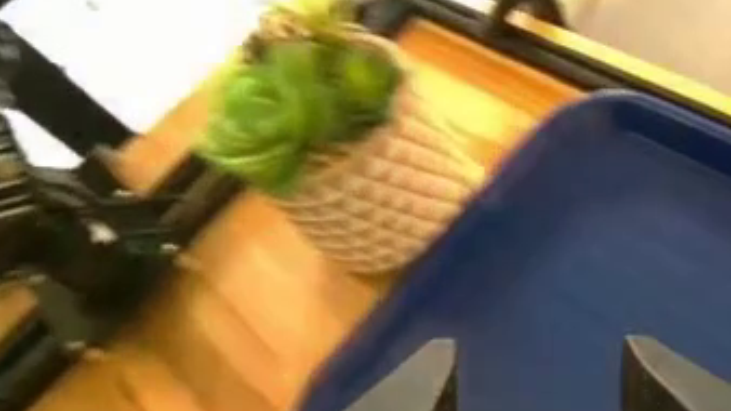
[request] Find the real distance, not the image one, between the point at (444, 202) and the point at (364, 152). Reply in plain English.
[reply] Looks like 8.9 cm.
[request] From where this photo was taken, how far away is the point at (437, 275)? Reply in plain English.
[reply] Close to 49.8 cm.
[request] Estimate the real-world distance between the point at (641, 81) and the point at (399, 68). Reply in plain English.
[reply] My estimate is 18.8 cm.
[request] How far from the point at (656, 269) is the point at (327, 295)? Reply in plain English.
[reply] About 24.9 cm, straight-line.
